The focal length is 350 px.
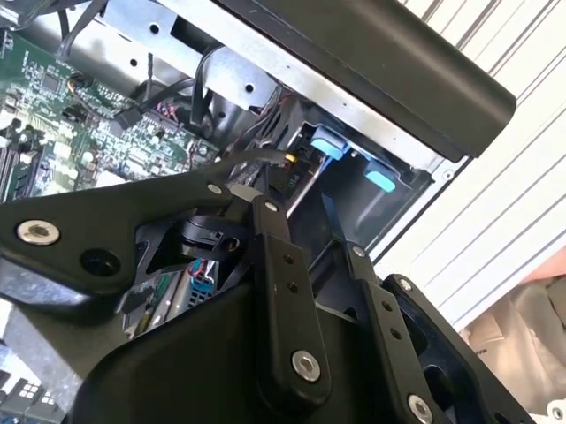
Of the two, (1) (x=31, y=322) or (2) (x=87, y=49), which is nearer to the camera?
(1) (x=31, y=322)

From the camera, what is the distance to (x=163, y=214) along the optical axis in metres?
0.092

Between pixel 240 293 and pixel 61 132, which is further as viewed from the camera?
pixel 61 132

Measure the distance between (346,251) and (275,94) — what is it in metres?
0.128

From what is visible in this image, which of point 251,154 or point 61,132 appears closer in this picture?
point 251,154

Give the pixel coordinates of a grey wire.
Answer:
[252,155]

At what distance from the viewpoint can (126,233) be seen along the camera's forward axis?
2.97 inches

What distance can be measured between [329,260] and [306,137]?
0.243ft

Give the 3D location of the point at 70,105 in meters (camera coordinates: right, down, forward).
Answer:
(-0.177, -0.089, 0.291)

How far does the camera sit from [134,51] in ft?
0.929

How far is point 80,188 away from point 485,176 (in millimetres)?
394

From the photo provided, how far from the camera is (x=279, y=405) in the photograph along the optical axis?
0.059 m

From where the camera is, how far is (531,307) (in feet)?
2.103

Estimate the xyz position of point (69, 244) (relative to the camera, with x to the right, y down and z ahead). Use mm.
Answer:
(-40, 6, 66)

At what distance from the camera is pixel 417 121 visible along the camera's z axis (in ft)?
0.496

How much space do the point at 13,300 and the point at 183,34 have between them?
0.591ft

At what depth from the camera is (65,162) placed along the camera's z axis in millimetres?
314

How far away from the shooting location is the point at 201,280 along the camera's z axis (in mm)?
276
